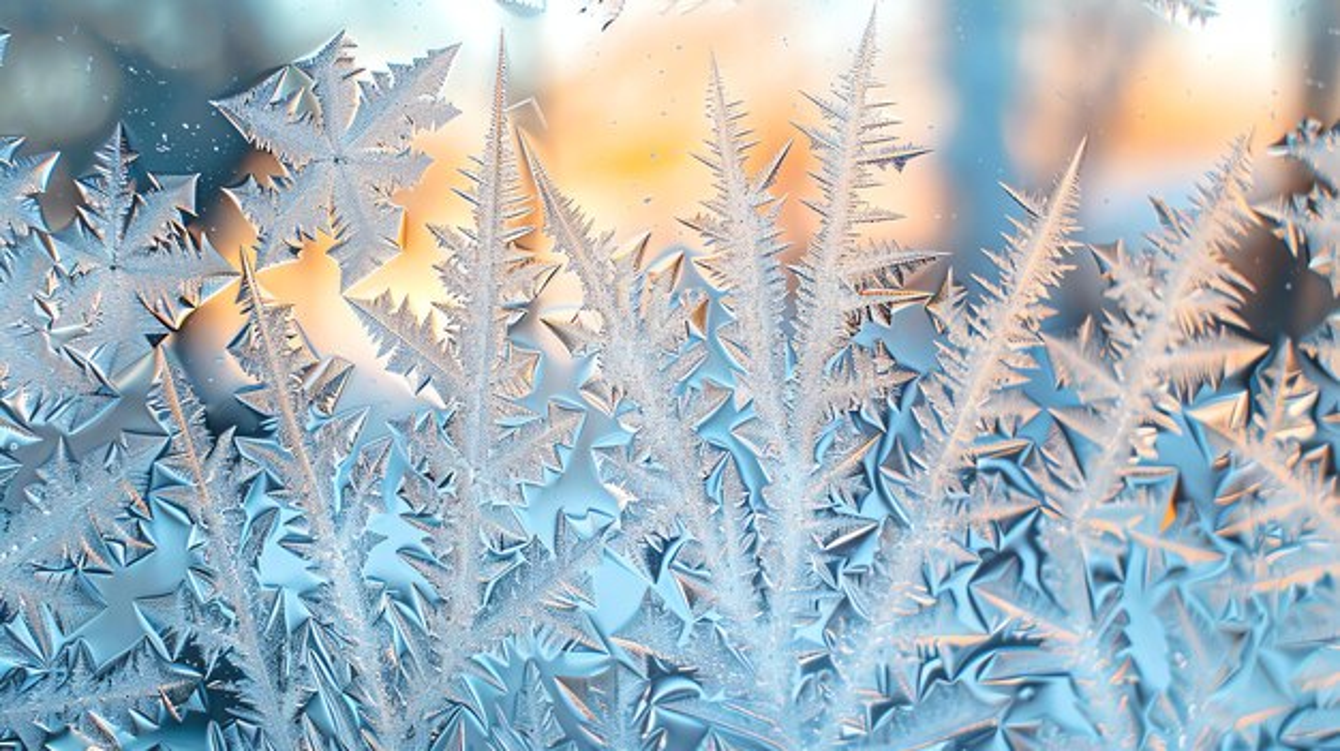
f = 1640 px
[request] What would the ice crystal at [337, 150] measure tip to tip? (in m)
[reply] approx. 0.021 metres
